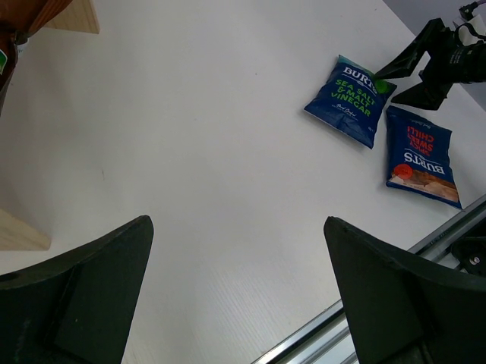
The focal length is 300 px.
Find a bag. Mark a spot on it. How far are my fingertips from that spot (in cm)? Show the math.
Where the fingertips would meet: pixel (240, 223), depth: about 14.9 cm
Bag: pixel (350, 102), depth: about 52.6 cm
Ahead = object depth - fingertip depth = 52.6 - 14.9 = 37.7 cm
Right of the fingertips: about 19.2 cm
Down from the fingertips: about -16.6 cm
Total distance = sqrt(ahead^2 + right^2 + down^2) = sqrt(37.7^2 + 19.2^2 + (-16.6)^2) = 45.4 cm
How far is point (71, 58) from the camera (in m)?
0.49
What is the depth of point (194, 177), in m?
0.45
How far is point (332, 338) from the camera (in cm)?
39.0
